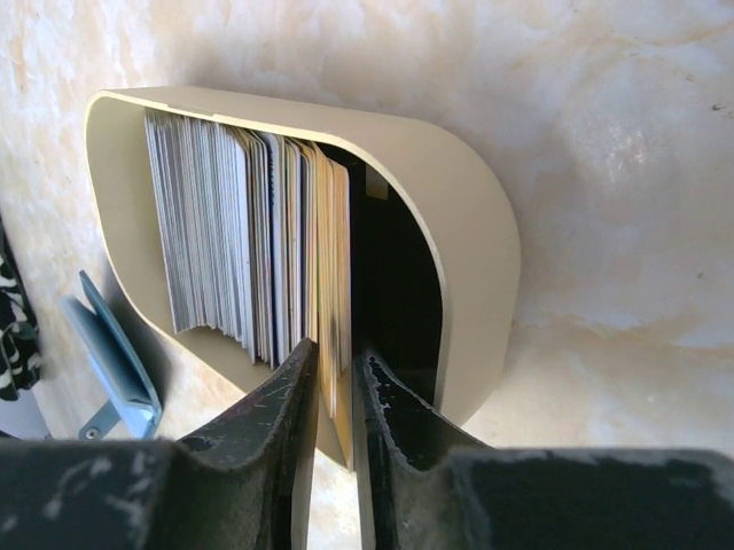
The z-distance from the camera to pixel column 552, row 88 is 4.7 in.
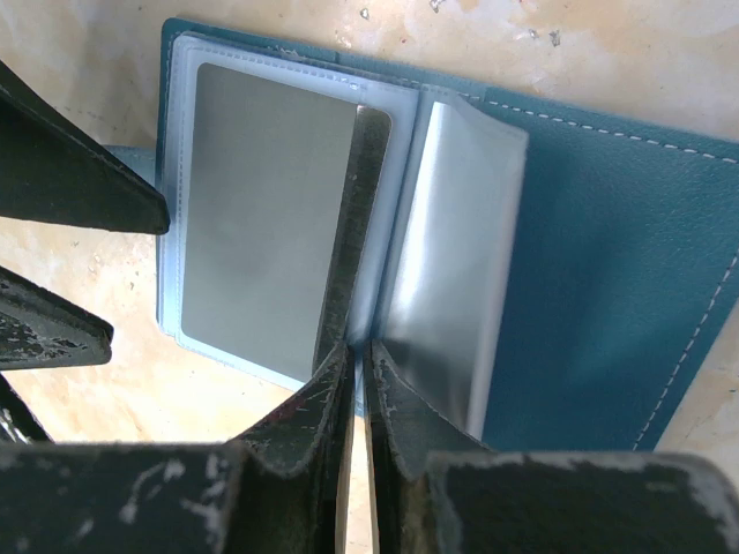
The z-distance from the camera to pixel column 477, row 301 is 4.7 in.
